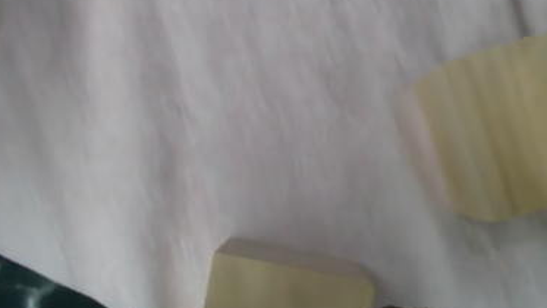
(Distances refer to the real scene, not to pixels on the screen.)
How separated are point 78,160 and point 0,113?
0.131 ft

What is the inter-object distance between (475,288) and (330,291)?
113 mm

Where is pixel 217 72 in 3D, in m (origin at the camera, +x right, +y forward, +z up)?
(-0.025, 0.295, 0.036)

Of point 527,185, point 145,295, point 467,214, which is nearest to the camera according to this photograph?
point 527,185

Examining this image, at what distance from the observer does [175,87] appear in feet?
0.966

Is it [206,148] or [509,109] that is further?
[206,148]

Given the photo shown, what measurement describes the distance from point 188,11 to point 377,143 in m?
0.103

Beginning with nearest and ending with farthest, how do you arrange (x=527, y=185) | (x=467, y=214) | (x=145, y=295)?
1. (x=527, y=185)
2. (x=467, y=214)
3. (x=145, y=295)

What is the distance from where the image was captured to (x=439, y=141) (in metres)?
0.277

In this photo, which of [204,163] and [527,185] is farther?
[204,163]

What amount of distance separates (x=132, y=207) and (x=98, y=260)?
0.088ft

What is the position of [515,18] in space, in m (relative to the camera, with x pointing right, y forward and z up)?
(0.109, 0.293, 0.061)

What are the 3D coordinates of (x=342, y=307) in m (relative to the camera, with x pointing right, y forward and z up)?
(0.021, 0.202, -0.046)

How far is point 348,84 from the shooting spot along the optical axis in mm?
294

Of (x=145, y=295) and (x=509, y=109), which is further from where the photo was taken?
(x=145, y=295)

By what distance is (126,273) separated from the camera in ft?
0.958

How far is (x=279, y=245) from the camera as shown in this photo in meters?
0.292

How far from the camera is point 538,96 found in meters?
0.227

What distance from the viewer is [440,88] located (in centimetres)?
24.9

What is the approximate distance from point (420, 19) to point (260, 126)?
86 mm

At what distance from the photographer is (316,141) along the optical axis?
11.54 inches

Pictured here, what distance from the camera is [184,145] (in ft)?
0.963
